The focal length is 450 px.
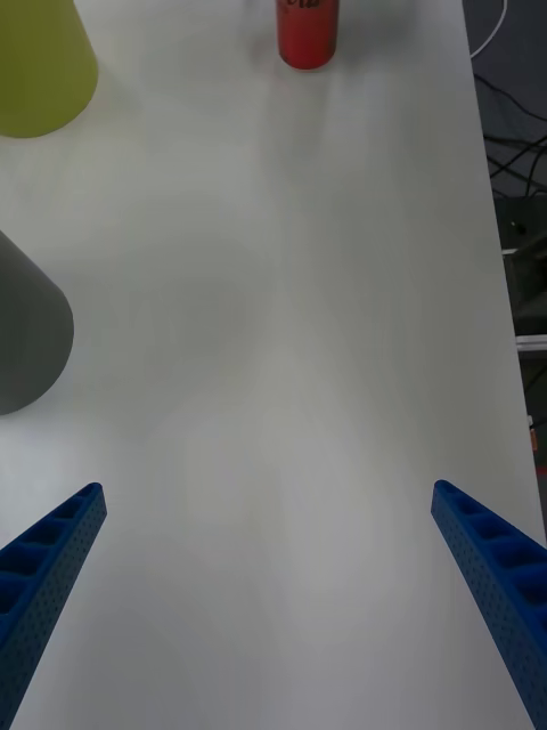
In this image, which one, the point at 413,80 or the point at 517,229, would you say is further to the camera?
the point at 517,229

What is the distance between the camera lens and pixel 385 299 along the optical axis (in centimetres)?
42.5

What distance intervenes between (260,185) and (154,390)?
9.33 inches

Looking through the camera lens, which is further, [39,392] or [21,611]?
[39,392]

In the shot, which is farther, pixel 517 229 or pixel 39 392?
pixel 517 229

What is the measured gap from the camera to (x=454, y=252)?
16.91 inches

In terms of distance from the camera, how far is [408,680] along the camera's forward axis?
1.162ft

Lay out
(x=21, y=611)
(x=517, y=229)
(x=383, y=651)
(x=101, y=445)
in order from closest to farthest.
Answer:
(x=21, y=611)
(x=383, y=651)
(x=101, y=445)
(x=517, y=229)

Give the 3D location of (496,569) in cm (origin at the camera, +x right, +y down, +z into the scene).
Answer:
(5.8, 5.3, 11.6)

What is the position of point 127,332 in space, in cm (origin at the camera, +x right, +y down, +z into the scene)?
(-14.4, -3.5, 44.6)

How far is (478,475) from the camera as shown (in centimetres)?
38.3

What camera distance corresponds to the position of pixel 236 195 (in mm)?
465

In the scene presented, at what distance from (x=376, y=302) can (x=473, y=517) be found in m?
0.306

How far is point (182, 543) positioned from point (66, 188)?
395 millimetres

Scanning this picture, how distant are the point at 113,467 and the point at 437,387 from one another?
309mm

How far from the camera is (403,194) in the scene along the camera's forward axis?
0.448 m

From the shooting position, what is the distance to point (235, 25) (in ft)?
1.683

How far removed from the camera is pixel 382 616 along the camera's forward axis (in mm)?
367

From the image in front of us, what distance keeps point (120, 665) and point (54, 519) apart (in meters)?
0.317

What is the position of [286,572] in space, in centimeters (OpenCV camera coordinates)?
(1.3, 17.6, 38.3)

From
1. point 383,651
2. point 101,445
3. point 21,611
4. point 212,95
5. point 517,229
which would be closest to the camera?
point 21,611

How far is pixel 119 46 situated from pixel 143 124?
12.0 cm

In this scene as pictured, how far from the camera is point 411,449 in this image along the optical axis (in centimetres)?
39.4
